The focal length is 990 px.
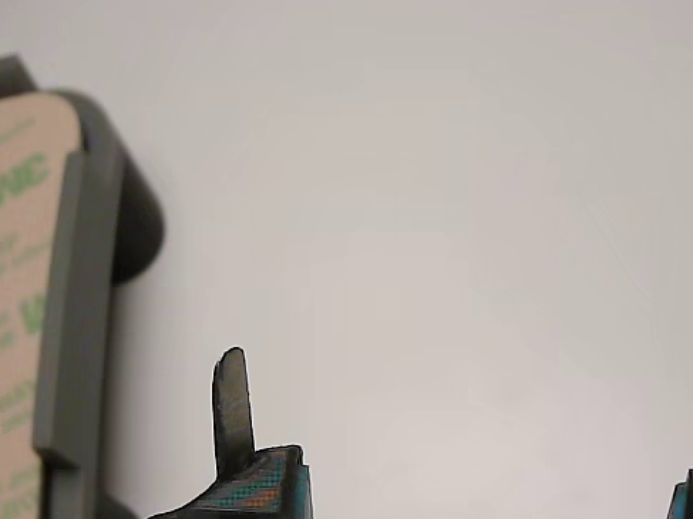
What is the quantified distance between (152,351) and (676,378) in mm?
165

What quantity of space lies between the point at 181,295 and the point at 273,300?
3.2cm

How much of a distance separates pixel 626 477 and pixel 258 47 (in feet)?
0.67

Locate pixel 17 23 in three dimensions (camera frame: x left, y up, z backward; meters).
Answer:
(0.146, 0.104, -0.394)

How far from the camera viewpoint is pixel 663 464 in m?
0.27

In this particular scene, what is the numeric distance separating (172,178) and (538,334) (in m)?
0.14

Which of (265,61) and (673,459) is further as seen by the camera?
(265,61)

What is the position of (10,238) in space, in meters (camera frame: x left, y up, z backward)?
(0.101, 0.007, -0.276)

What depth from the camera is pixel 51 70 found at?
0.38m

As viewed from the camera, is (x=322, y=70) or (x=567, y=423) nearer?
(x=567, y=423)

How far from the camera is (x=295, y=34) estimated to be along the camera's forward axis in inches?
14.21

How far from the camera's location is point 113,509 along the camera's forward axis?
283 millimetres

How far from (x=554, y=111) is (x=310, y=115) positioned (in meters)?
0.09

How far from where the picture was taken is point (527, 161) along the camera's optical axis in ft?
1.05

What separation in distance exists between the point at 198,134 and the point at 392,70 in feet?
0.24

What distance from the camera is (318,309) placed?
12.13 inches

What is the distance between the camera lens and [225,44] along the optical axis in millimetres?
365

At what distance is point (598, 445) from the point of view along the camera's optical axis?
10.71 inches

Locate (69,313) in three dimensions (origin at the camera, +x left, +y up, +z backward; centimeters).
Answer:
(7.5, -1.4, -25.5)

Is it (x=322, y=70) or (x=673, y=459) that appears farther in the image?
(x=322, y=70)

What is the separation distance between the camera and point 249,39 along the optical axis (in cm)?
36.4
